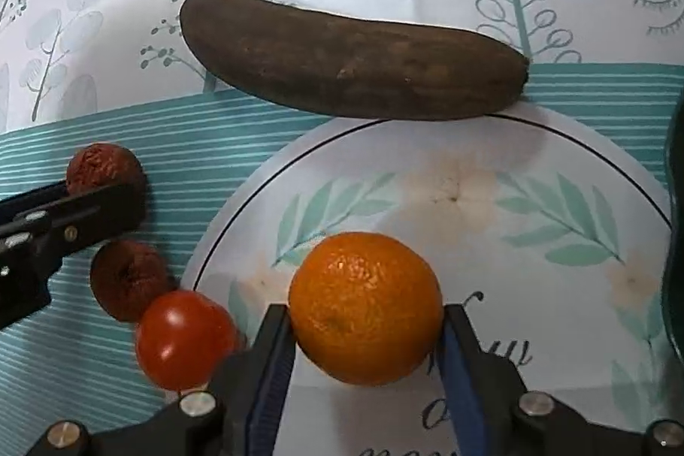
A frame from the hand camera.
[INFO] deeper of the white plate and the orange: The white plate.
[INFO] the orange width across: 4 centimetres.
[INFO] the cherry tomato near (185, 339)–the white plate near (552, 161) distance: 13 centimetres.
